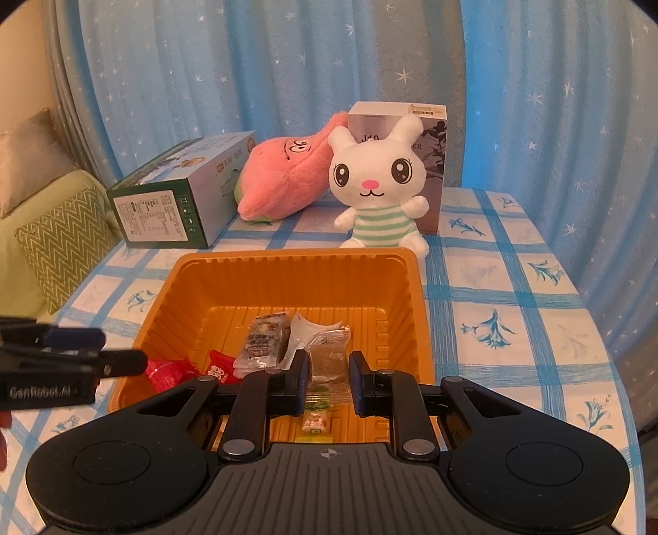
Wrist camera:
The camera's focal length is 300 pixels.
What depth does the camera see the brown candy at (327, 358) at? Tell me briefly. Looks like 14.2 centimeters.
What depth does the camera see the point at (275, 288) at? Tell me briefly. Looks like 34.2 centimeters.
What depth does the camera see the point at (295, 392) at? Tell me briefly. Looks like 9.0 centimeters.
